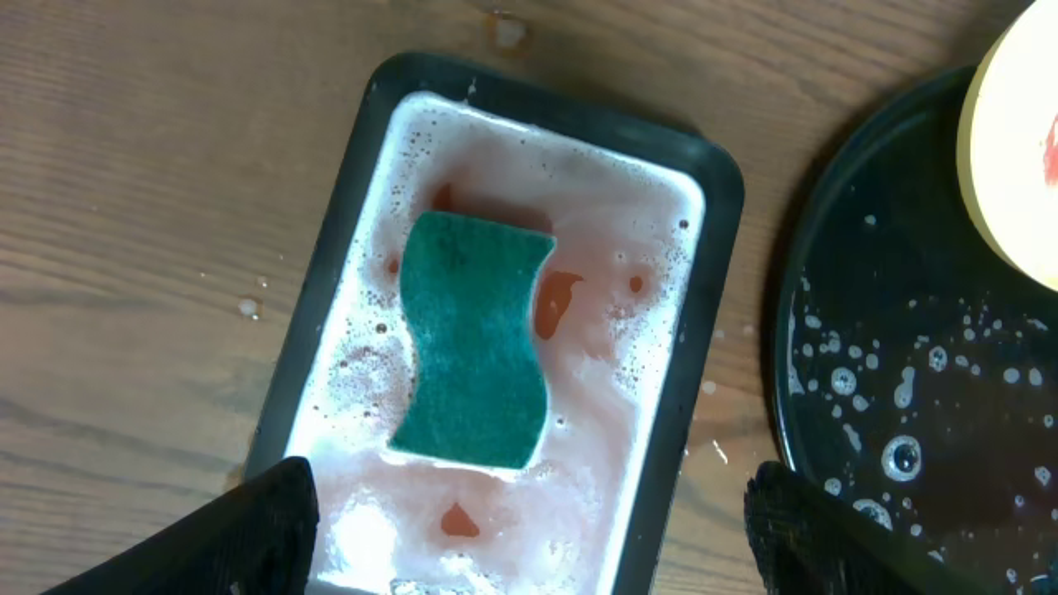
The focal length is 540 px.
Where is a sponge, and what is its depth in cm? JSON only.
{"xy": [471, 423], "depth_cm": 26.4}
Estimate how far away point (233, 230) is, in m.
0.27
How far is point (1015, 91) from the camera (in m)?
0.30
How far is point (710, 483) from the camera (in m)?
0.29
